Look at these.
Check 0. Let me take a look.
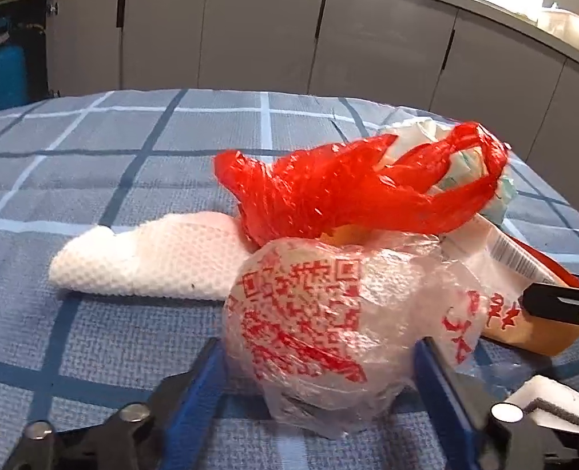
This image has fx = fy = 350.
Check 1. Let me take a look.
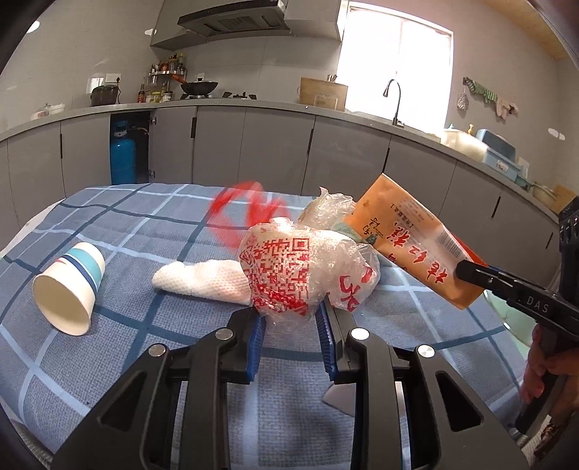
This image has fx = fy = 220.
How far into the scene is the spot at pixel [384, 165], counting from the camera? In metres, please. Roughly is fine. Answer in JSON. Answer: {"result_m": 1.11}
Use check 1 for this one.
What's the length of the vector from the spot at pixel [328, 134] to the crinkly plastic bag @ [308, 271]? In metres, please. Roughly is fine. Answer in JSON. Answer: {"result_m": 1.20}
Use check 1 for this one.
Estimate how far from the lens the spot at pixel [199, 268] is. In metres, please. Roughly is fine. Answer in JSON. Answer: {"result_m": 0.23}
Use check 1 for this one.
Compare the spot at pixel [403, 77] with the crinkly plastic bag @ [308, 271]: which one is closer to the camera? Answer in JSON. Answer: {"result": "crinkly plastic bag @ [308, 271]"}
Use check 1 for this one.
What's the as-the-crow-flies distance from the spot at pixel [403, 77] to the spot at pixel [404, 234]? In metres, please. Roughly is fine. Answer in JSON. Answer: {"result_m": 1.82}
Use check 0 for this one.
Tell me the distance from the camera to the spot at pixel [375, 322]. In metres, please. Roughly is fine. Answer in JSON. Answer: {"result_m": 0.11}
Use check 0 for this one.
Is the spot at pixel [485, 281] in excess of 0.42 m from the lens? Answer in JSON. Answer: {"result": false}
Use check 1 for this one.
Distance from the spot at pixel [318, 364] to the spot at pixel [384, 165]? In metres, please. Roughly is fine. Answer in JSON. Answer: {"result_m": 1.18}
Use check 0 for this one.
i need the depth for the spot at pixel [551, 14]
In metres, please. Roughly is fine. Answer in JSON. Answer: {"result_m": 0.87}
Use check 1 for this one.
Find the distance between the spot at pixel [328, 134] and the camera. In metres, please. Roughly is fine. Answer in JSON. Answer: {"result_m": 1.13}
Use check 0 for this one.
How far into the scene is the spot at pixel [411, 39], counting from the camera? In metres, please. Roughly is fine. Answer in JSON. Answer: {"result_m": 0.98}
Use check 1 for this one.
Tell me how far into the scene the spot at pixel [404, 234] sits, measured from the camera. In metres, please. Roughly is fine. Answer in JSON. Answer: {"result_m": 0.19}
